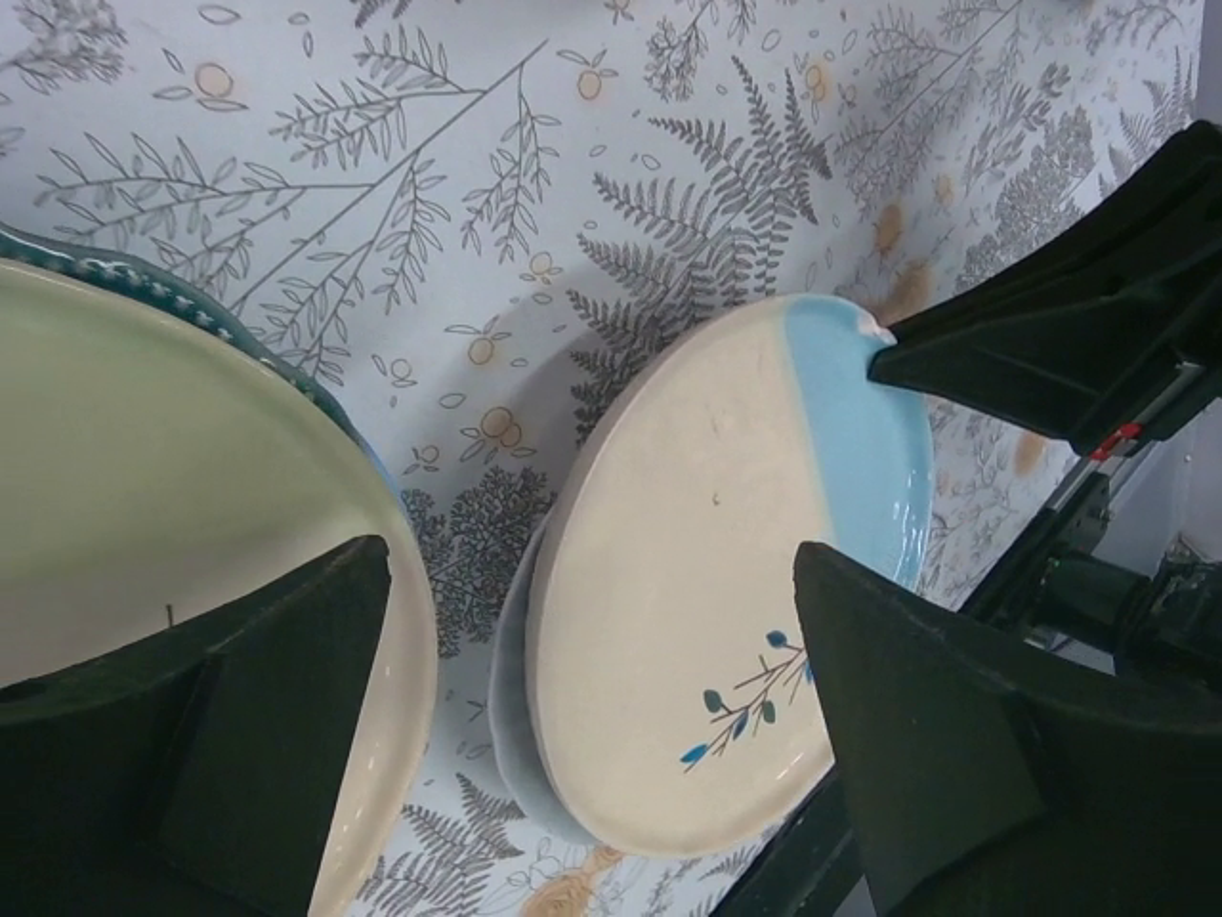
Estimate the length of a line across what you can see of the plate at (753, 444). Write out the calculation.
Actual size ≈ 19.8 cm
Opposite edges: (597, 837), (848, 302)
Apparent size = √((848 − 597)² + (837 − 302)²) = 591 px
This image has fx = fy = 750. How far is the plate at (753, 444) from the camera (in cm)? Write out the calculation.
Depth = focal length × actual size ÷ apparent size = 750 × 19.8 ÷ 591 = 25.1 cm
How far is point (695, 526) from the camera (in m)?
0.245
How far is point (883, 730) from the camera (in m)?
0.104
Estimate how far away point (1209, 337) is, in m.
0.246
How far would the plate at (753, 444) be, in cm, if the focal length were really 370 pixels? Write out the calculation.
Depth = focal length × actual size ÷ apparent size = 370 × 19.8 ÷ 591 = 12.4 cm
